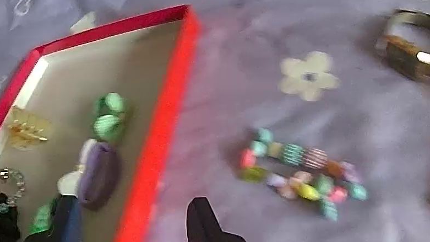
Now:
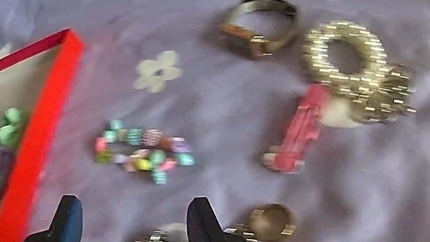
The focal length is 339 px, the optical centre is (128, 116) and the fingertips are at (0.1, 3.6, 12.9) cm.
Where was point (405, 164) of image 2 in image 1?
out of view
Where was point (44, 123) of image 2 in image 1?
[165, 120]
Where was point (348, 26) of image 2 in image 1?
out of view
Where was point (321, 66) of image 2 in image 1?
out of view
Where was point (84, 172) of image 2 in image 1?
[225, 191]
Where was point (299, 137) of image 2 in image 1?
out of view
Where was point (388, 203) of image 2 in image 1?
out of view
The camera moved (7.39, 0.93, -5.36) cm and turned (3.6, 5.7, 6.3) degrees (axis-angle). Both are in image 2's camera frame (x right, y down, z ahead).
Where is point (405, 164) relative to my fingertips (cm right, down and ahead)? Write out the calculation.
In image 1: out of view, so can't triangulate
Estimated depth ≈ 13.3 cm
Right of the camera ≈ 14.6 cm
Down from the camera ≈ 2.5 cm
From the fingertips = (right, down, depth) - fingertips = (14.6, 2.5, 13.3) - (0.1, 3.6, 12.9) = (14.5, -1.1, 0.4) cm
Between the fingers? no
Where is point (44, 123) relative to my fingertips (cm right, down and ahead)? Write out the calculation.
In image 1: (165, 120)
Lens distortion: small
With the camera's turn undone = (165, 120) rotated by (-3.6, -5.7, -6.3) degrees = (133, 139)
Disparity in x = 133 - 44 = 89 px
Pixels from centre = 133 - 128 = 5 px
Depth = (focal length · move right - pixels from centre · move ahead) / disparity = (339 · 7.39 - 5 · (-5.36)) / 89 = (2505.21 - (-26.8)) / 89 = 2532.01 / 89 = 28.4 cm
Right of the camera ≈ -7.2 cm
Down from the camera ≈ 0.5 cm
From the fingertips = (right, down, depth) - fingertips = (-7.2, 0.5, 28.4) - (0.1, 3.6, 12.9) = (-7.3, -3.1, 15.5) cm
Between the fingers? no
